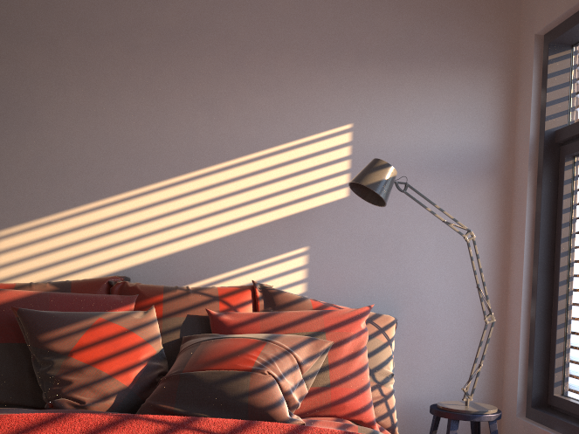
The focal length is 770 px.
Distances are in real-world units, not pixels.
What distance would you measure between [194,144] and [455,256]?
146cm

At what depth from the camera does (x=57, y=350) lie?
2.96 metres

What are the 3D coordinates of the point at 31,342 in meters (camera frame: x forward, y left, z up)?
(3.00, 1.00, -0.49)

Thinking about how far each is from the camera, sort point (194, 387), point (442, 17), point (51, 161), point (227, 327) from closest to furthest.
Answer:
point (194, 387)
point (227, 327)
point (51, 161)
point (442, 17)

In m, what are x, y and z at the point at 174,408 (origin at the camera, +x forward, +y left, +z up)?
(2.79, 0.42, -0.70)

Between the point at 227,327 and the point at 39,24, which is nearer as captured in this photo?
the point at 227,327

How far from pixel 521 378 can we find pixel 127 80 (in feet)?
8.09

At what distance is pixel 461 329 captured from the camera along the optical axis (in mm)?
3998

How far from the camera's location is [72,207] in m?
3.83

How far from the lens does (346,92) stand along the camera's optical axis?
402 centimetres

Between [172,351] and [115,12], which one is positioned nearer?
[172,351]

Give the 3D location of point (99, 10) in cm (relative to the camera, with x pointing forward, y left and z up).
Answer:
(392, 93, 101)

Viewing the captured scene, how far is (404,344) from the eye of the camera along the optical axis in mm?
3960

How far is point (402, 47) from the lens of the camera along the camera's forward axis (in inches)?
160

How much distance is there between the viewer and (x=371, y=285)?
3.96m

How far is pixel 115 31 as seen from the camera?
392 cm

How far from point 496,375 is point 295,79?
1.86 m

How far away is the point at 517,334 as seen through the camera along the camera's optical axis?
12.7 feet

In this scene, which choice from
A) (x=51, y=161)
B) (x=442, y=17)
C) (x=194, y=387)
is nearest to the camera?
(x=194, y=387)

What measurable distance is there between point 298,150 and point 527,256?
128 centimetres

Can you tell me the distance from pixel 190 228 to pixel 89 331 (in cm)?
95

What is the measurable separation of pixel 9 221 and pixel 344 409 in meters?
1.89

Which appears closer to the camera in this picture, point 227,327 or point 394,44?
point 227,327
